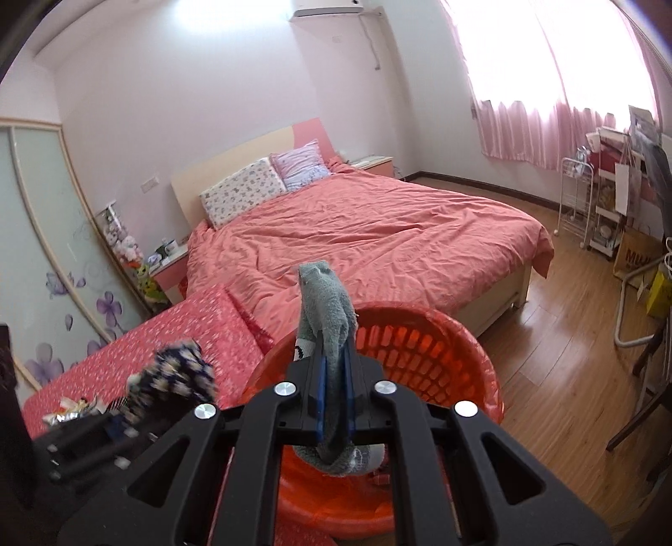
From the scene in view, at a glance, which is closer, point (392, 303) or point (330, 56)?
point (392, 303)

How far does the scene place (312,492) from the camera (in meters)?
0.212

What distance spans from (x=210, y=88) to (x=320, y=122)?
107.4 centimetres

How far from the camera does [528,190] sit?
5.542ft

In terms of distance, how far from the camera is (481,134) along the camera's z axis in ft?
5.777

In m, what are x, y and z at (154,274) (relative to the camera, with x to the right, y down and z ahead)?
(-1.434, -0.002, 1.699)

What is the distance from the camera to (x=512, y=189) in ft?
6.026

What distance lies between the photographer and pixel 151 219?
183.6cm

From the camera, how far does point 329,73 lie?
197.0 centimetres

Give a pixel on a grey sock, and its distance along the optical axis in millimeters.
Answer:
(326, 303), 109 millimeters

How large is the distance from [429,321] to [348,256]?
2.198ft

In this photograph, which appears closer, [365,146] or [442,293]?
[442,293]

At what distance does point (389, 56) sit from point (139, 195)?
290.4 centimetres

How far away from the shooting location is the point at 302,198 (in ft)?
5.721

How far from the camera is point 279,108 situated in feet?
6.404

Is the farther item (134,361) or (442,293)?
(442,293)

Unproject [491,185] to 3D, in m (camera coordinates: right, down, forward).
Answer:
(1.472, -0.844, 2.033)

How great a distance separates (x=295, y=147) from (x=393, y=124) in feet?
3.960

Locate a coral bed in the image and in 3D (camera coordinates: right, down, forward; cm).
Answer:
(378, 240), at (16.3, -13.1, 97.0)
